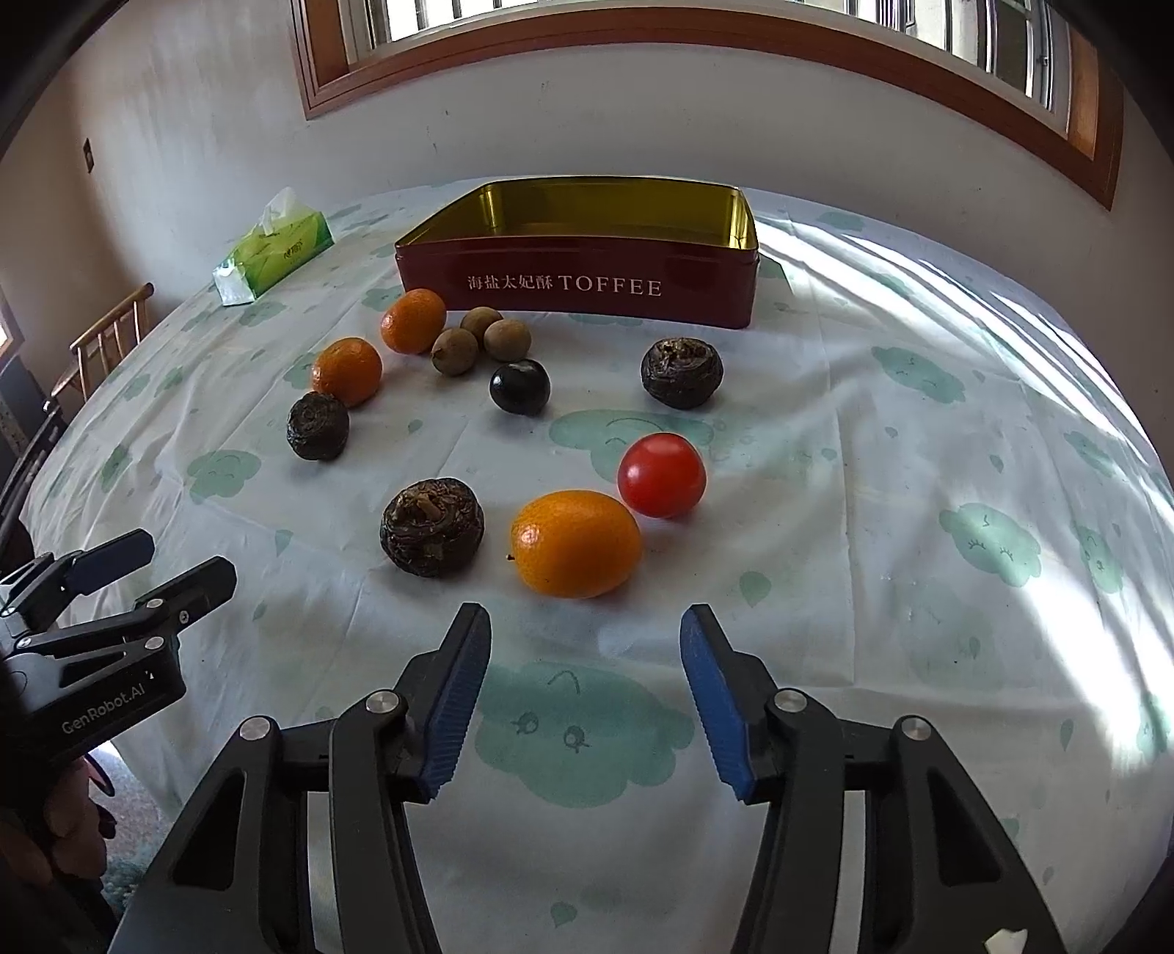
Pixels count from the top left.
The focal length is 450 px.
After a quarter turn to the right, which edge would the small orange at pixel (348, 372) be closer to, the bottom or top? Top
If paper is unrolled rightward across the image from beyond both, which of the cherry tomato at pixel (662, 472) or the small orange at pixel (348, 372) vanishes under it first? The small orange
